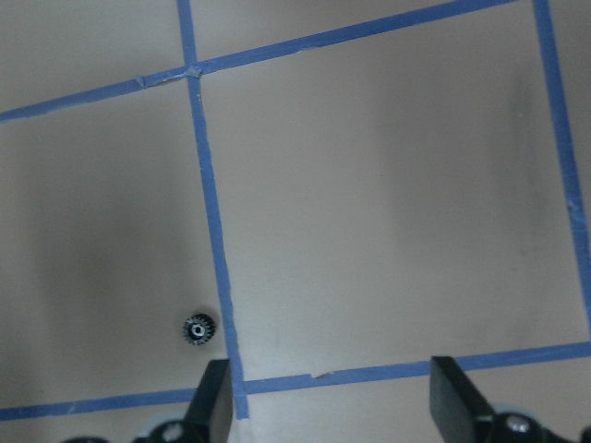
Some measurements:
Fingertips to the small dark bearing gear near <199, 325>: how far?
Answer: 17.7 cm
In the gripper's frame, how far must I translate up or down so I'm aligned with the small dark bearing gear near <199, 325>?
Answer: 3.5 cm down
